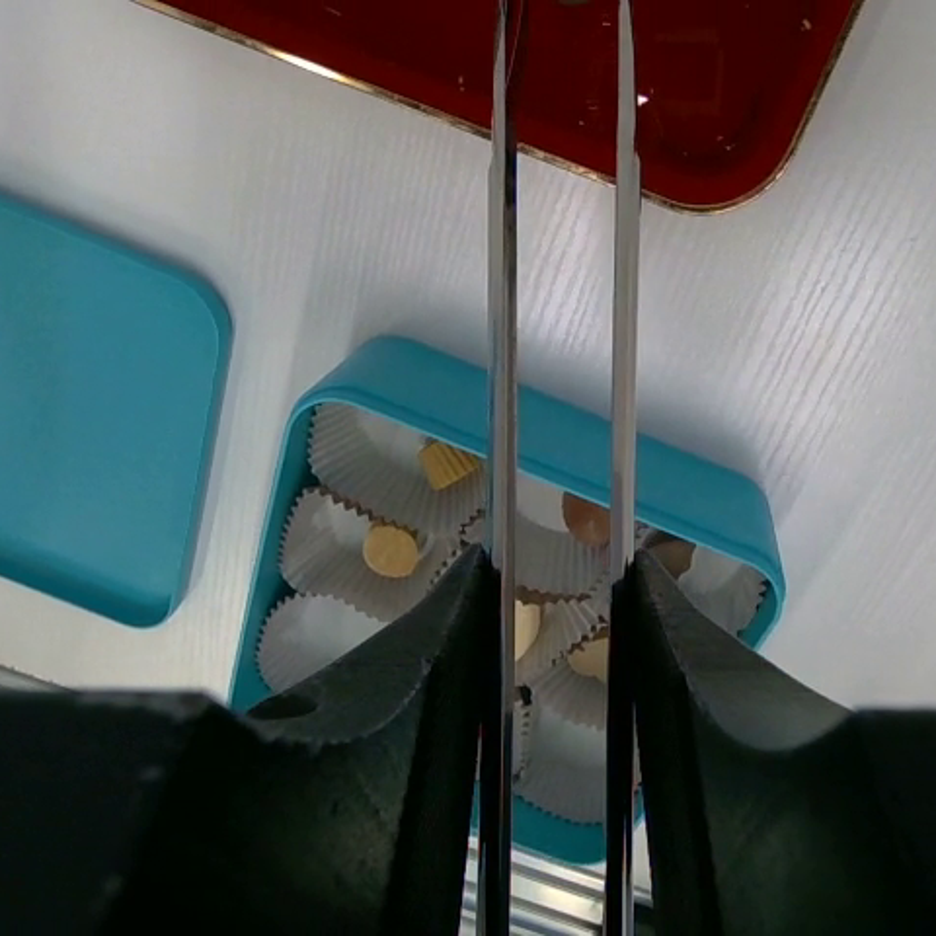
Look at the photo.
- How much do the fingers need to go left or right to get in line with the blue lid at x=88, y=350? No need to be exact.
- left: 20 centimeters
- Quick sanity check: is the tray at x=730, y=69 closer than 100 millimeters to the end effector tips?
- nope
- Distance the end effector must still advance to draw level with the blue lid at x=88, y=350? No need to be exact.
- 16 centimeters
